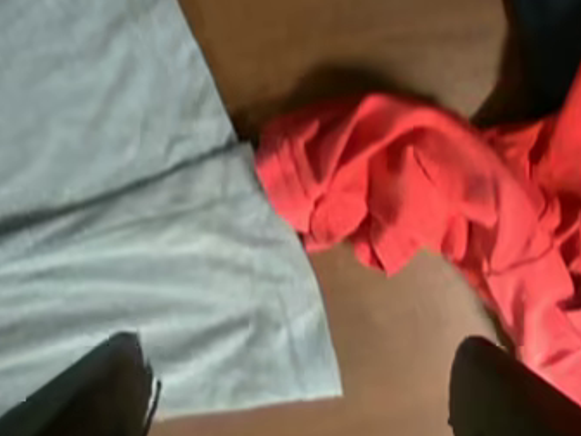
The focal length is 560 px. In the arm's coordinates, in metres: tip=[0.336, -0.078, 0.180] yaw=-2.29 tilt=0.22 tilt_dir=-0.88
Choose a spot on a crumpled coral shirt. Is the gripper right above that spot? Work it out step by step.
Crumpled coral shirt: at (422, 194)
Spot straight below the gripper: (286, 155)
Gap right in the picture ≈ 0.061 m
Gap up in the picture ≈ -0.015 m
Picture right, in the arm's axes = (cos(yaw), sin(yaw)) = (cos(-2.29), sin(-2.29)) = (-0.659, -0.752)
Picture up, in the arm's axes = (-sin(yaw), cos(yaw)) = (0.752, -0.659)
Move = gap right × picture right + gap up × picture up = 0.061 × (-0.659, -0.752) + (-0.015) × (0.752, -0.659) = (-0.051, -0.036) m
Goal = tip + move = (0.336, -0.078) + (-0.051, -0.036) = (0.285, -0.114) m
Length of the move = √((-0.051)² + (-0.036)²) = 0.062 m
Lined up (within 0.02 m)? 0.062 ≥ 0.02, so no
